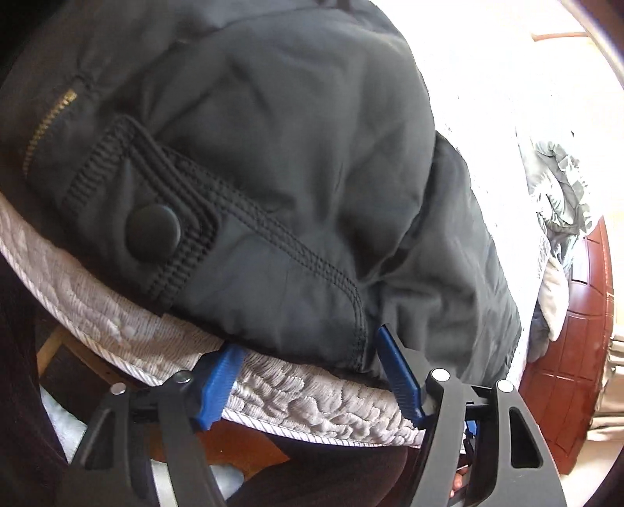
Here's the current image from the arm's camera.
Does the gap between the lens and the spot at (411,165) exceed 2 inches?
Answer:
yes
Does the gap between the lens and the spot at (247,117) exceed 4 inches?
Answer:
no
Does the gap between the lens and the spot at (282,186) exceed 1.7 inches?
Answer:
yes
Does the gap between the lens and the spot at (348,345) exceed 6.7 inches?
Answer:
no
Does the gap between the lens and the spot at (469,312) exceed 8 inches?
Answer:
no
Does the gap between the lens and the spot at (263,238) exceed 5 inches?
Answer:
no
